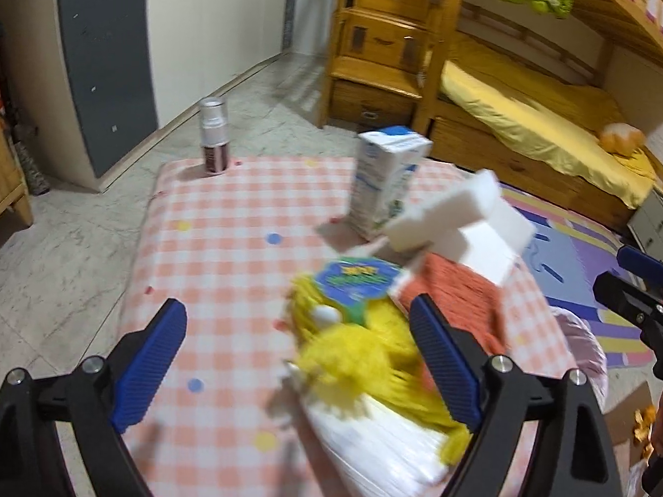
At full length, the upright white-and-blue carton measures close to 11.7 centimetres.
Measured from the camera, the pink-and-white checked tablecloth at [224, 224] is 32.0 centimetres away.
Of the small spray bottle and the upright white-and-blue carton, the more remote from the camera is the small spray bottle.
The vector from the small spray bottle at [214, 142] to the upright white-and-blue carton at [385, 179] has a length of 20.7 centimetres.
